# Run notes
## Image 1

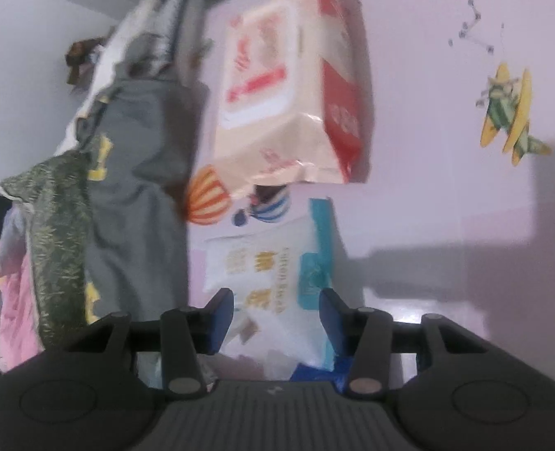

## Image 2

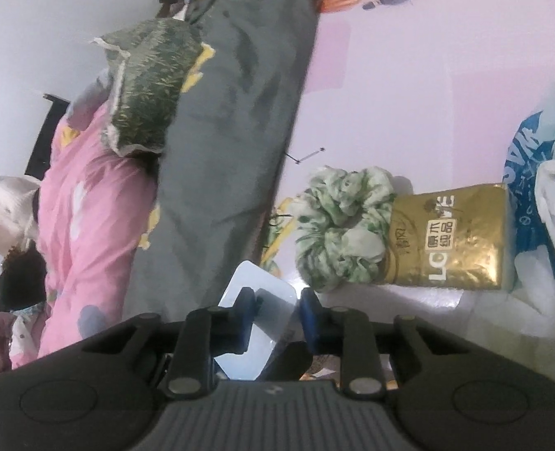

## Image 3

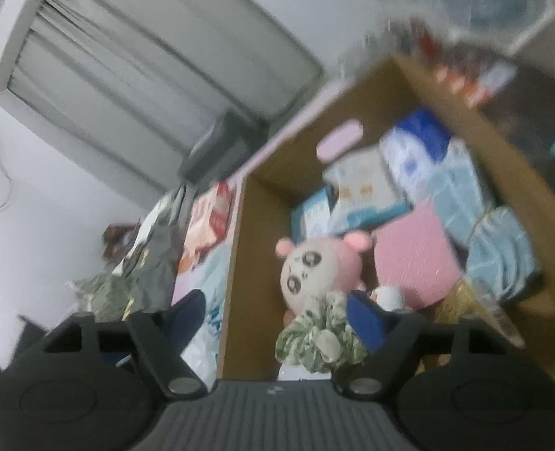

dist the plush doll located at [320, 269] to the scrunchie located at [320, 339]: 0.09m
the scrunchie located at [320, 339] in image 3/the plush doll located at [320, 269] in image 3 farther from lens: the plush doll
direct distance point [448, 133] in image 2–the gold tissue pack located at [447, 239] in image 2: 0.09m
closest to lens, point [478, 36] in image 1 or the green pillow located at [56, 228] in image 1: point [478, 36] in image 1
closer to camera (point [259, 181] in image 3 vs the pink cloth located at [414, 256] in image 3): the pink cloth located at [414, 256] in image 3
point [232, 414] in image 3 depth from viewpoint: 0.05m
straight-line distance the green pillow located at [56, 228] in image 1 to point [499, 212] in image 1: 0.59m
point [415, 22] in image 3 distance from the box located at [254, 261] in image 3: 1.71m
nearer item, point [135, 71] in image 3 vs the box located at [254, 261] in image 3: the box located at [254, 261] in image 3
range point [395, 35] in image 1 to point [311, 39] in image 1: 0.08m
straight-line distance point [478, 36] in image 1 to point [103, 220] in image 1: 0.40m
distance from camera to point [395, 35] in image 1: 0.20m
